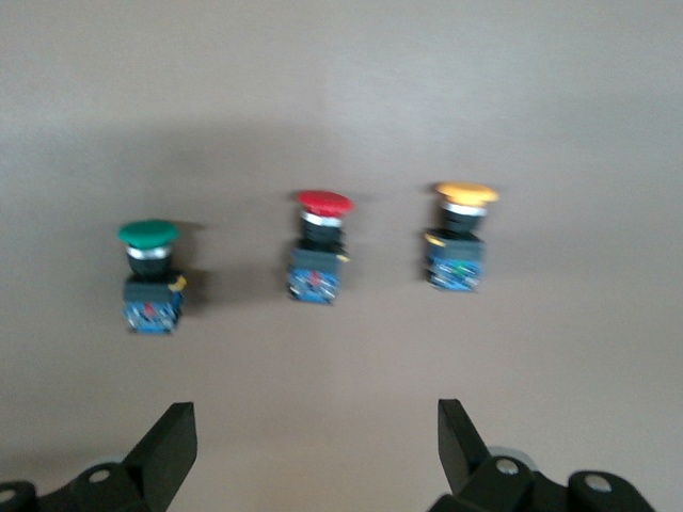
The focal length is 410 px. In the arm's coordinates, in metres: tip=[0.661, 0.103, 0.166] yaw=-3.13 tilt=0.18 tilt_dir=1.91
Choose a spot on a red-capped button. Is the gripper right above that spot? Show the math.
Red-capped button: at (323, 203)
Spot straight below the gripper: (315, 285)
Gap right in the image ~ 0.007 m
Gap up in the image ~ 0.060 m
Image right, in the arm's axes = (cos(yaw), sin(yaw)) = (cos(-3.13), sin(-3.13)) = (-1.000, -0.012)
Image up, in the arm's axes = (-sin(yaw), cos(yaw)) = (0.012, -1.000)
Move = gap right * image right + gap up * image up = 0.007 * (-1.000, -0.012) + 0.060 * (0.012, -1.000) = (-0.006, -0.060) m
New position = tip + move = (0.661, 0.103) + (-0.006, -0.060) = (0.655, 0.043) m
Distance to move = sqrt((-0.006)**2 + (-0.060)**2) = 0.060 m
Lined up (within 0.02 m)? 0.060 >= 0.02, so no
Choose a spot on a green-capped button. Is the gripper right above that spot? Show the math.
Green-capped button: at (145, 234)
Spot straight below the gripper: (315, 285)
Gap right in the image ~ -0.116 m
Gap up in the image ~ 0.040 m
Image right, in the arm's axes = (cos(yaw), sin(yaw)) = (cos(-3.13), sin(-3.13)) = (-1.000, -0.012)
Image up, in the arm's axes = (-sin(yaw), cos(yaw)) = (0.012, -1.000)
Move = gap right * image right + gap up * image up = -0.116 * (-1.000, -0.012) + 0.040 * (0.012, -1.000) = (0.116, -0.039) m
New position = tip + move = (0.661, 0.103) + (0.116, -0.039) = (0.777, 0.064) m
Distance to move = sqrt(0.116**2 + (-0.039)**2) = 0.122 m
Lined up (within 0.02 m)? 0.122 >= 0.02, so no
